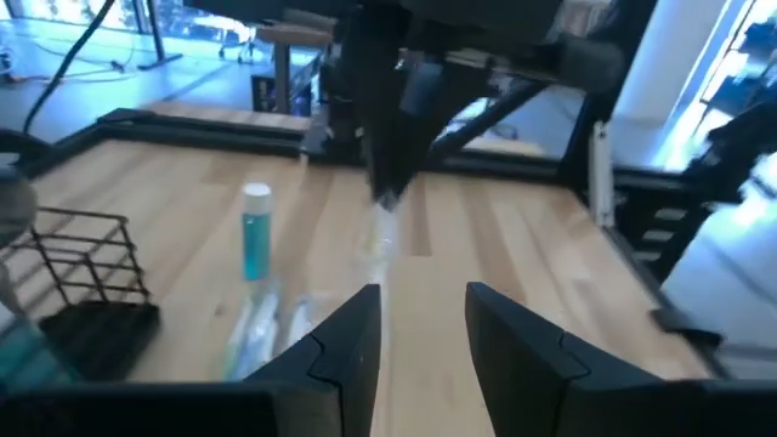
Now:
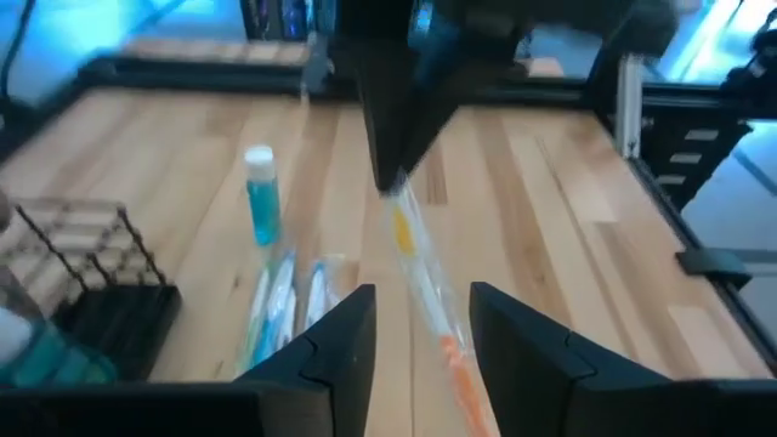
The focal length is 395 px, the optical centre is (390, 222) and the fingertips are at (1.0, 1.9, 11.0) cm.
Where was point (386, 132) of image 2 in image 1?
[381, 146]
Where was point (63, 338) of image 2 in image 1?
[38, 337]
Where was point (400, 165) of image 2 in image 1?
[390, 187]
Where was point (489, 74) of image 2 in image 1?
[465, 92]
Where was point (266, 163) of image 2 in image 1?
[263, 196]
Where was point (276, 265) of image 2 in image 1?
[260, 298]
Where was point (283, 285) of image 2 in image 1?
[265, 317]
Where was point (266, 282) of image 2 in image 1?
[249, 313]
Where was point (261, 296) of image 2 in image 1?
[242, 325]
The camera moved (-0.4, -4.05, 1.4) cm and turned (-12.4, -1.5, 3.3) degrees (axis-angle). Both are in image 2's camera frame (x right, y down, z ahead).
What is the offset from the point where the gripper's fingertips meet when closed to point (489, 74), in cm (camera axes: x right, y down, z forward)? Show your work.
Match in image 1: (465, 92)
Lens distortion: small
Corrected for the turn = (465, 92) rotated by (12.4, 1.5, -3.3) degrees = (473, -18)
Shift in y = -18 − 74 = -92 px
Pixels from centre = -18 − 222 = -240 px
Depth = (focal length × move down − pixels from centre × move ahead) ÷ shift = (395 × (-4.05) − (-240) × 1.4) ÷ (-92) = (-1599.75 − (-336)) ÷ (-92) = -1263.75 ÷ (-92) = 13.7 cm
Right of the camera = (x − centre x) × depth ÷ focal length = (489 − 390) × 13.7 ÷ 395 = 3.4 cm
Down from the camera = (y − centre y) × depth ÷ focal length = (74 − 222) × 13.7 ÷ 395 = -5.1 cm
Offset = (right, down, depth) − fingertips = (3.4, -5.1, 13.7) − (1.0, 1.9, 11.0) = (2.4, -7.0, 2.7) cm
Between the fingers? no
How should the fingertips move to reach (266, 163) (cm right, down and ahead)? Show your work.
Match in image 1: (263, 196)
Lens distortion: small
Corrected for the turn = (263, 196) rotated by (12.4, 1.5, -3.3) degrees = (266, 116)
Shift in y = 116 − 163 = -47 px
Pixels from centre = 116 − 222 = -106 px
Depth = (focal length × move down − pixels from centre × move ahead) ÷ shift = (395 × (-4.05) − (-106) × 1.4) ÷ (-47) = (-1599.75 − (-148.4)) ÷ (-47) = -1451.35 ÷ (-47) = 30.9 cm
Right of the camera = (x − centre x) × depth ÷ focal length = (266 − 390) × 30.9 ÷ 395 = -9.7 cm
Down from the camera = (y − centre y) × depth ÷ focal length = (163 − 222) × 30.9 ÷ 395 = -4.6 cm
Offset = (right, down, depth) − fingertips = (-9.7, -4.6, 30.9) − (1.0, 1.9, 11.0) = (-10.7, -6.5, 19.9) cm
Between the fingers? no
